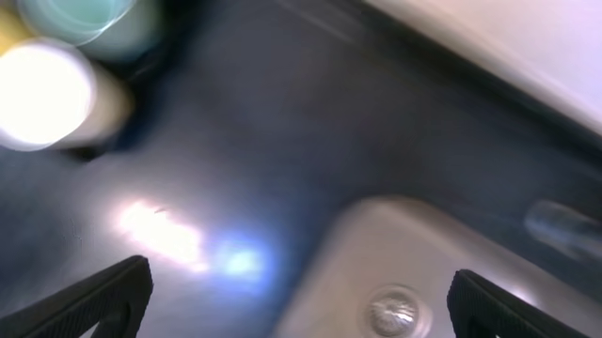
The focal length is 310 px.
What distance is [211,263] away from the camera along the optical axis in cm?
32.8

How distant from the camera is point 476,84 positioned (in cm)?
31.0

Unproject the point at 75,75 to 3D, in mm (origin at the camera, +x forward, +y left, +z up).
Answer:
(236, 173, 75)

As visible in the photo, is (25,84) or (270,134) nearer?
(25,84)

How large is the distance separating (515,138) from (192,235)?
362 mm

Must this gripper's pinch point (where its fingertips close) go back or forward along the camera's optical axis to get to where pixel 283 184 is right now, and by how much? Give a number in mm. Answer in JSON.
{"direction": "forward", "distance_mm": 228}

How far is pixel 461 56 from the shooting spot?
28.1 centimetres

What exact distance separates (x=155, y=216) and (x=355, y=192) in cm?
21.2

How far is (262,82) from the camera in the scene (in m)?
0.32

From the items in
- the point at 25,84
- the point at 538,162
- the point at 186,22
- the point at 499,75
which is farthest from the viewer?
the point at 538,162

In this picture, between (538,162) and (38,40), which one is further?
(538,162)

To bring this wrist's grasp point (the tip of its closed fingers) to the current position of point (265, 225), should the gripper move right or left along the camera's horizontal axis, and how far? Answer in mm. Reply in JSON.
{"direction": "left", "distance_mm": 36}

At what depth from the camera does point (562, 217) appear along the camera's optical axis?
0.34m

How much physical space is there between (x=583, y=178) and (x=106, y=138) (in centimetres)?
50.1

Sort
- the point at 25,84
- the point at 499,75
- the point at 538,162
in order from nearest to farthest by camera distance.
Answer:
the point at 25,84 < the point at 499,75 < the point at 538,162

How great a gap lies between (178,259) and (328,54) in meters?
0.27

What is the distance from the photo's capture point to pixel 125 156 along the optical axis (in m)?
0.32

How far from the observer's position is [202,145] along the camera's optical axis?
32.2 centimetres

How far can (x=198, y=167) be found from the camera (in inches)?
12.73

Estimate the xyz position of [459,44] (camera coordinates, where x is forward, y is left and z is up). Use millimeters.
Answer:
(276, -144, 115)

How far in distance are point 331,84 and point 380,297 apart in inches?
9.26

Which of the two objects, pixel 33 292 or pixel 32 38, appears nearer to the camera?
pixel 32 38

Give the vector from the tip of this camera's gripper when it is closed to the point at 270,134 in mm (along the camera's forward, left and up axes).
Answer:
(225, 31, 74)

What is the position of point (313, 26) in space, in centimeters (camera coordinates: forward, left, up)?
(31.7, -1.4, 15.0)

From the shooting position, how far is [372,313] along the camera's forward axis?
336mm

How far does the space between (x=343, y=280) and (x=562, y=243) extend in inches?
9.68

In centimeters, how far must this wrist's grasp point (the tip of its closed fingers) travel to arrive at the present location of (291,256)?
23.9
